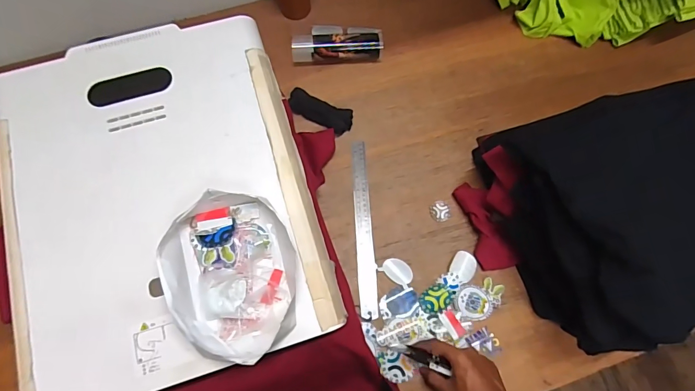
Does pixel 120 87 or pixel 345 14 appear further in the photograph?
pixel 345 14

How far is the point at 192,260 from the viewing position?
0.512 meters

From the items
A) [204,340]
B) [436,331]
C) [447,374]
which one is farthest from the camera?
[436,331]

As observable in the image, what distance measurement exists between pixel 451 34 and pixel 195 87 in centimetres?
54.5

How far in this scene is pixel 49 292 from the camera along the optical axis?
503 millimetres

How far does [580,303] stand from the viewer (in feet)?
1.792

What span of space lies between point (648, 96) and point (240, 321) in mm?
711

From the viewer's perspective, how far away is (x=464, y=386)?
21.60 inches

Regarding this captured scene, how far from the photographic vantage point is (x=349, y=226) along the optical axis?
2.335 ft

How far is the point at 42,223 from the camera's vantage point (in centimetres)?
52.9

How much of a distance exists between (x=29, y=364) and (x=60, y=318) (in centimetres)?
6.4

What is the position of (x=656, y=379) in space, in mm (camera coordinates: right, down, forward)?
(1066, 635, 1361)

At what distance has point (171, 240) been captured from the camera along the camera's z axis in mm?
496

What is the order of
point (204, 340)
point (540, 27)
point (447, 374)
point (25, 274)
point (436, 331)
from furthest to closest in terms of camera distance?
point (540, 27)
point (436, 331)
point (447, 374)
point (25, 274)
point (204, 340)

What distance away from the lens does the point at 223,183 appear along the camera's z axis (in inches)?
21.96

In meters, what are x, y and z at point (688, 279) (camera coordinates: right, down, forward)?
(0.470, 0.116, 0.543)

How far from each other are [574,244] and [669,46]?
2.005ft

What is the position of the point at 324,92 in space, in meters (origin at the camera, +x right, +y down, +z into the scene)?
(-0.046, -0.207, 0.791)

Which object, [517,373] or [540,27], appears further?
[540,27]

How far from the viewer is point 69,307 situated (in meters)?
0.500

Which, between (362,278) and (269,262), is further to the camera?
(362,278)

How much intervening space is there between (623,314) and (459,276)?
0.234 m

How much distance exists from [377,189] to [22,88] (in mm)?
580
